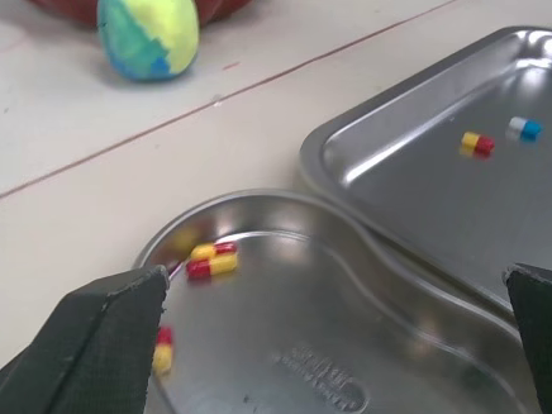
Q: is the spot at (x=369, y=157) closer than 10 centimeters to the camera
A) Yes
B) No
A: B
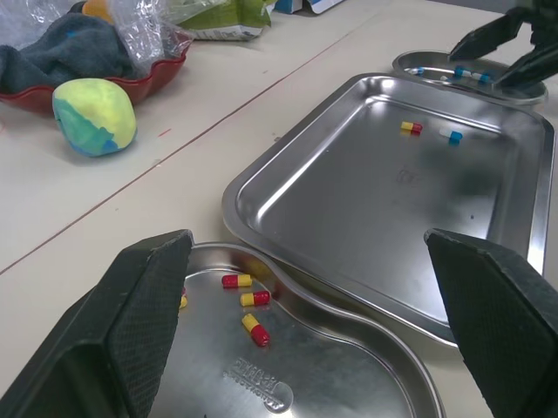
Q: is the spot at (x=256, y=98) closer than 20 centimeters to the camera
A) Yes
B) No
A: B
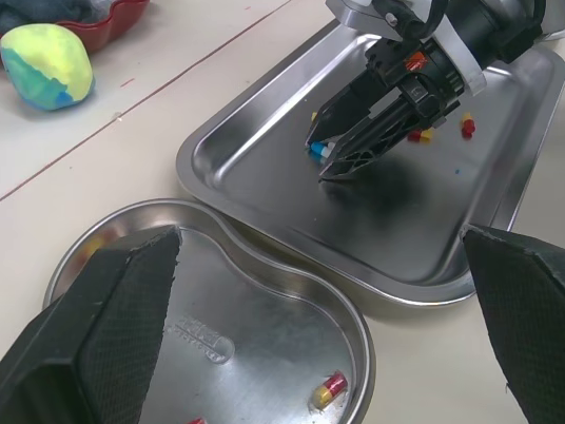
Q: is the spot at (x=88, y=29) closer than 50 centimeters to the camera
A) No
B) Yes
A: B
